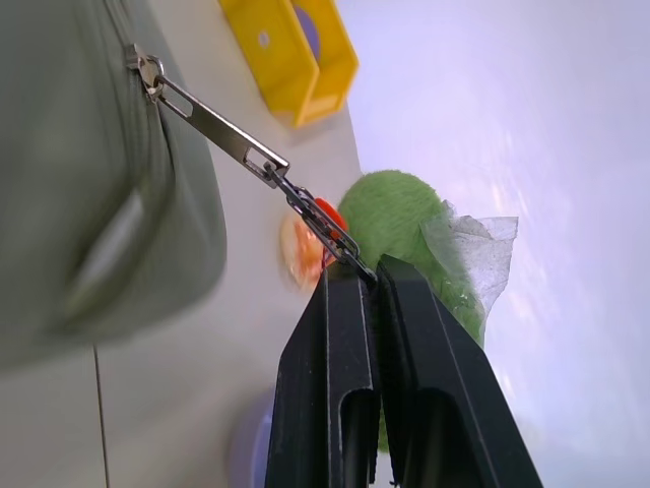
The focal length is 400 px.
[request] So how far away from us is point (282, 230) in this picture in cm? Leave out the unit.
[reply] 42.5
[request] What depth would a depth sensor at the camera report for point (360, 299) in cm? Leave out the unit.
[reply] 7.5
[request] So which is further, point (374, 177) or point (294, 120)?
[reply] point (294, 120)
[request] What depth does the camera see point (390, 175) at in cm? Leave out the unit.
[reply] 11.7
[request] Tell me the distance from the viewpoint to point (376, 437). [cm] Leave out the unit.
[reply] 6.3
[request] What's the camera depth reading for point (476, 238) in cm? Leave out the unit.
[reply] 11.9
